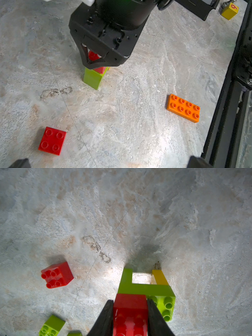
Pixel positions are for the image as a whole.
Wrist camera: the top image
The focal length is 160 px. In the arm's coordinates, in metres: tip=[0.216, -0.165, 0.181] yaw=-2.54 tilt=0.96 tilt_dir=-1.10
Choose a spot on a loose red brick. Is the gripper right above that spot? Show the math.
Loose red brick: at (52, 140)
Going straight down, the gripper lands at: (86, 164)
Error right in the picture ≈ -0.054 m
Error up in the picture ≈ 0.029 m
Picture right, in the arm's axes = (cos(yaw), sin(yaw)) = (cos(-2.54), sin(-2.54)) = (-0.824, -0.566)
Picture up, in the arm's axes = (-sin(yaw), cos(yaw)) = (0.566, -0.824)
Move = error right · picture right + error up · picture up = -0.054 · (-0.824, -0.566) + 0.029 · (0.566, -0.824) = (0.061, 0.007) m
Goal = tip + move = (0.216, -0.165) + (0.061, 0.007) = (0.277, -0.158) m
Length of the move = √(0.061² + 0.007²) = 0.061 m
Lined up (within 0.02 m)? 0.061 ≥ 0.02, so no
